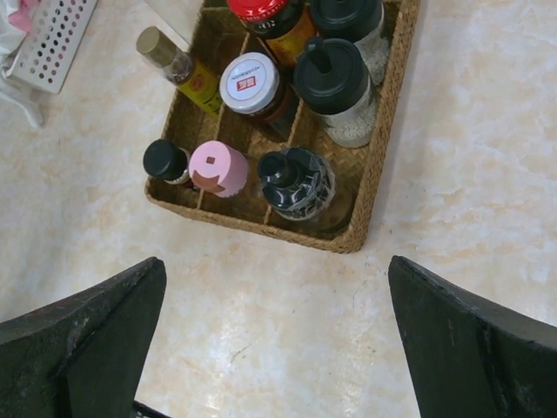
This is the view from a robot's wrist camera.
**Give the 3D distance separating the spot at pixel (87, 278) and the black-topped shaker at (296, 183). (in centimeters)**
My estimate is 38.8 centimeters.

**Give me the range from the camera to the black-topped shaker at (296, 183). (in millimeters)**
The camera is 303 millimeters from the black-topped shaker at (296, 183).

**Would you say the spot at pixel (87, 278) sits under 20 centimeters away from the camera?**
No.

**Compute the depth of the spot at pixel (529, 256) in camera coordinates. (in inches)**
It's 12.9 inches away.

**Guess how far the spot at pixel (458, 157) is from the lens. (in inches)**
The depth is 14.6 inches.

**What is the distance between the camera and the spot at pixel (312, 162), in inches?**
I'd say 12.1 inches.

